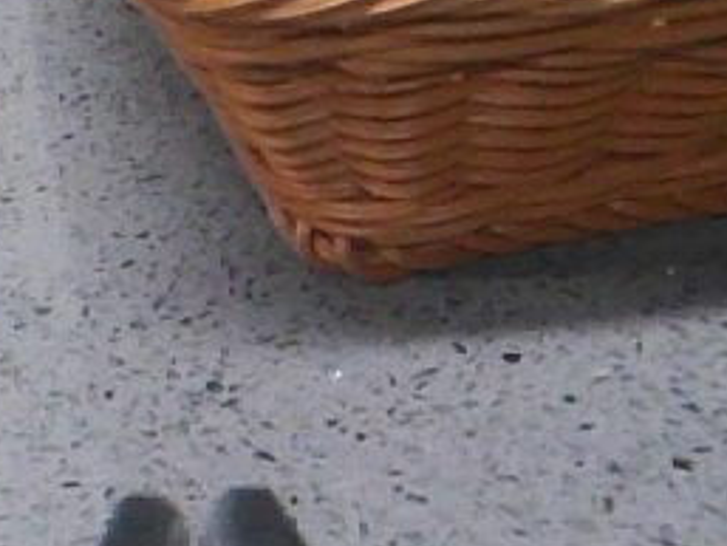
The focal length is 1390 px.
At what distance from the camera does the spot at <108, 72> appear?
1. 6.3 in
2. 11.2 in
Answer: 2.
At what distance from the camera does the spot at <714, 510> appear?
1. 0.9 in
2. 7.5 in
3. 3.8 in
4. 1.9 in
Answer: 2.
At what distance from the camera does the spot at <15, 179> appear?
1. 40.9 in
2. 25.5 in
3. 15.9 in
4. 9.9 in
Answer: 4.
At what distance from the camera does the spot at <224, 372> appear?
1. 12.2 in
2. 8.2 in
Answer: 2.
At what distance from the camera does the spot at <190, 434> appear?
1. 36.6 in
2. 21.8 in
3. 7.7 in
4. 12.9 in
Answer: 3.
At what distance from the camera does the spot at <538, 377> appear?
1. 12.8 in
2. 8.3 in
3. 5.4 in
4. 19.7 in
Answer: 2.
